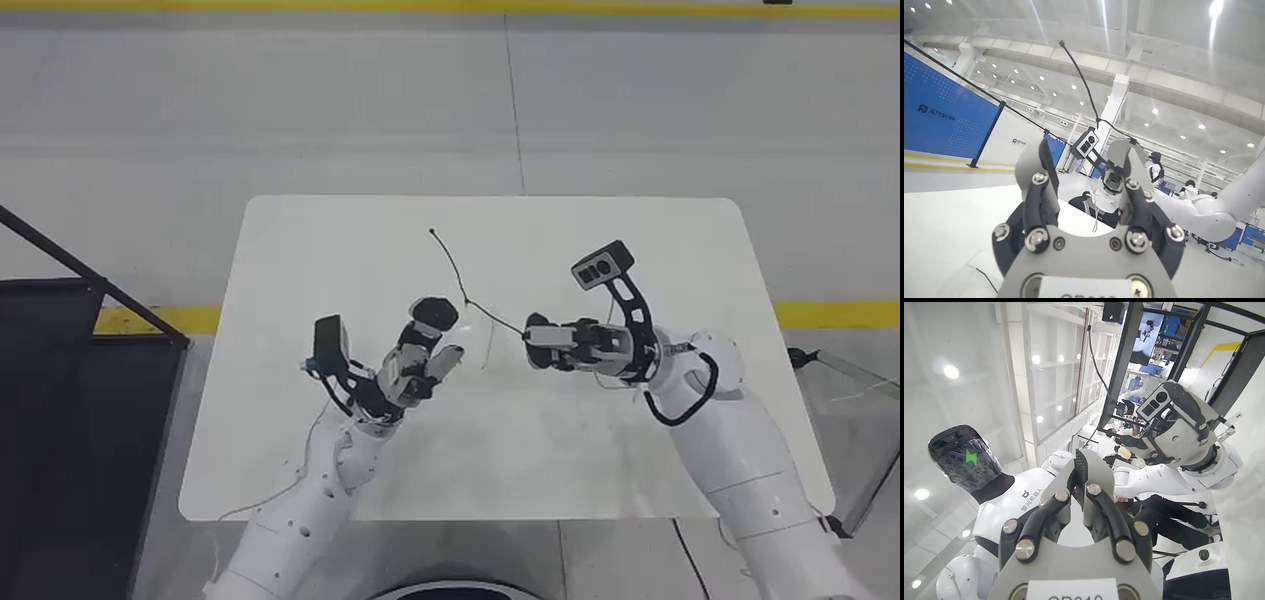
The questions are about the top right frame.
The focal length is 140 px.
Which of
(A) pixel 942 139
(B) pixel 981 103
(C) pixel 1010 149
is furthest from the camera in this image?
(C) pixel 1010 149

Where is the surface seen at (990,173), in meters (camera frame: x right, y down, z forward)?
(-1.640, 0.410, 2.211)

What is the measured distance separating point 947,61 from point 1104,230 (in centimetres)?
793.4

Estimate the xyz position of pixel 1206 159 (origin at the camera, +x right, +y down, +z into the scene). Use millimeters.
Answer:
(4696, 408, 5126)

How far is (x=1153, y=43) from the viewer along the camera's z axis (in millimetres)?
3991

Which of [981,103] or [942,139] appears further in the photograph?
[981,103]

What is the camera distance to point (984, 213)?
1.167ft

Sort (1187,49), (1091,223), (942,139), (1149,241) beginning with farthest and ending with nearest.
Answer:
1. (1187,49)
2. (942,139)
3. (1091,223)
4. (1149,241)

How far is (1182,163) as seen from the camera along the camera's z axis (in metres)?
5.415

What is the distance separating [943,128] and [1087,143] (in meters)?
2.204

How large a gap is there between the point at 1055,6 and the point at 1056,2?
9.5 centimetres

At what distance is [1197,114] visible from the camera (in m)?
4.750

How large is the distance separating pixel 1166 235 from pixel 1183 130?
6.563 m

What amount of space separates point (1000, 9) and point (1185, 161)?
8.392 m

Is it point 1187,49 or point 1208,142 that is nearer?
point 1187,49

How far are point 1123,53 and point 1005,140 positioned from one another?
456.4 centimetres

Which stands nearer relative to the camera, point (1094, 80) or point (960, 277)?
point (960, 277)

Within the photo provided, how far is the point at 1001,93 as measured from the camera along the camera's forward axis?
5630mm

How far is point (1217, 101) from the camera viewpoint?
13.086 ft

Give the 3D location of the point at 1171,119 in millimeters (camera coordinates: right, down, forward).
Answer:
(3285, -1183, 5231)

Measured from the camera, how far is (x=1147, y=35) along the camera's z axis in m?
3.914

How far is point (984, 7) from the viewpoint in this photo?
3752 mm

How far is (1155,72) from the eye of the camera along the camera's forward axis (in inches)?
172.82
